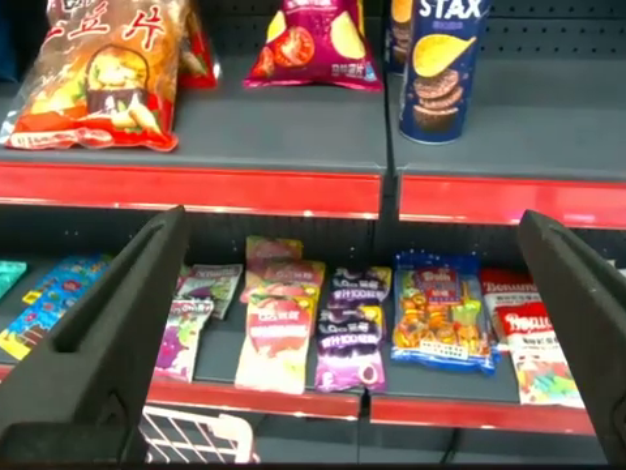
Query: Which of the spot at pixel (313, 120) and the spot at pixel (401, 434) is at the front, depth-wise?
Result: spot at pixel (313, 120)
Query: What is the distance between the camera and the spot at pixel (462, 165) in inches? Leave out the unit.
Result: 15.2
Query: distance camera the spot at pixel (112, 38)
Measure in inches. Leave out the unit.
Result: 17.1
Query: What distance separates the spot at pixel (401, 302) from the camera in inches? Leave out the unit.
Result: 29.1
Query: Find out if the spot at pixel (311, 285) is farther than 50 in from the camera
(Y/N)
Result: N.
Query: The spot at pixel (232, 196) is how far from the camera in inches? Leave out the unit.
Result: 15.9
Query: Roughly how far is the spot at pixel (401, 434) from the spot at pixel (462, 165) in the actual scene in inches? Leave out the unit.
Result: 21.7
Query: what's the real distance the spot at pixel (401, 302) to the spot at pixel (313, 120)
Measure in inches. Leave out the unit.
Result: 15.5
